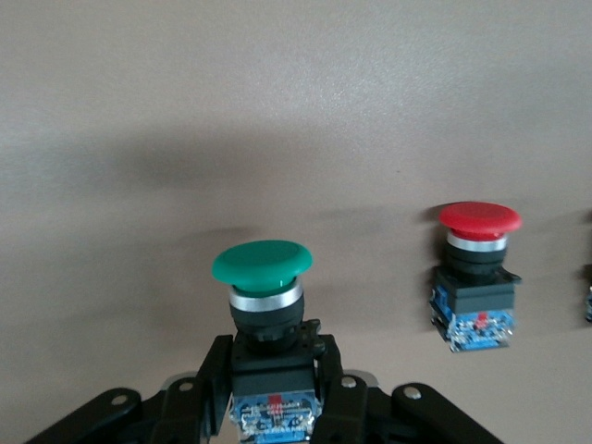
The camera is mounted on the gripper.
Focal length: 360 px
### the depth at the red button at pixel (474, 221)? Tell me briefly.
Close to 0.172 meters.

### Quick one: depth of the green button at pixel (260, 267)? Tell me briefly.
About 0.132 meters.

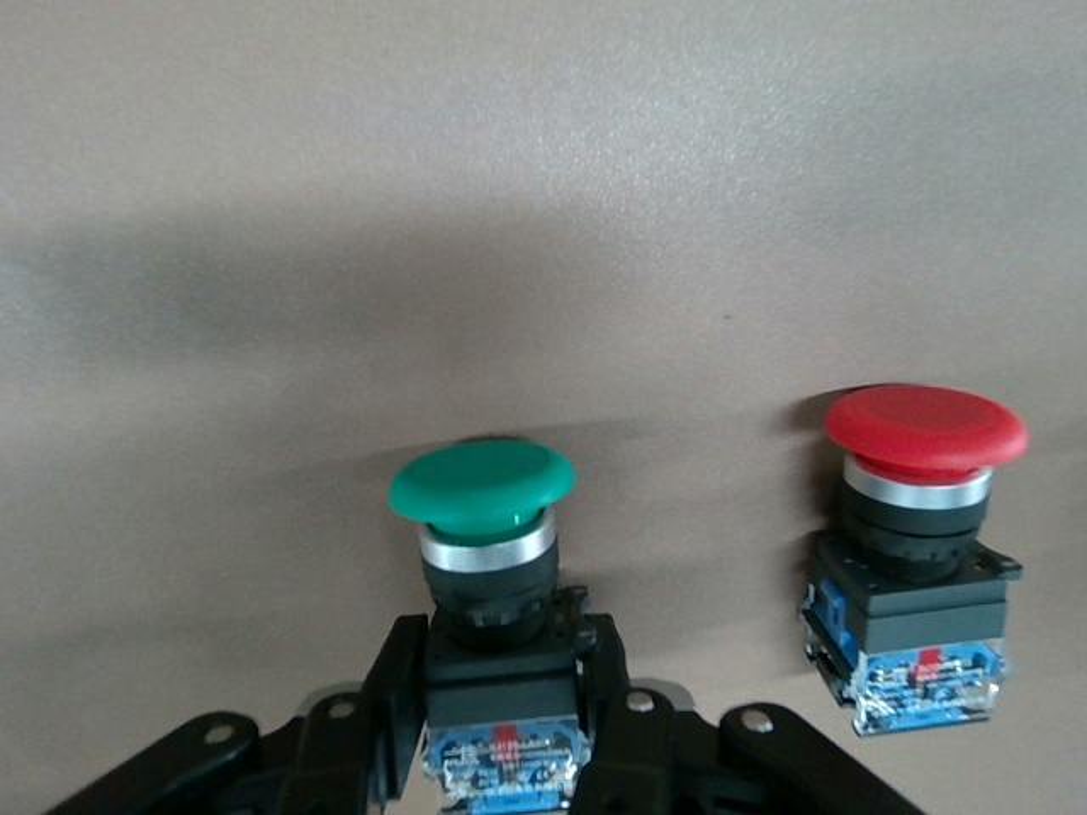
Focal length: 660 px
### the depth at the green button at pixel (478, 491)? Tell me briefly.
Close to 0.131 meters.

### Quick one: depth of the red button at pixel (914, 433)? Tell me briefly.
About 0.131 meters.

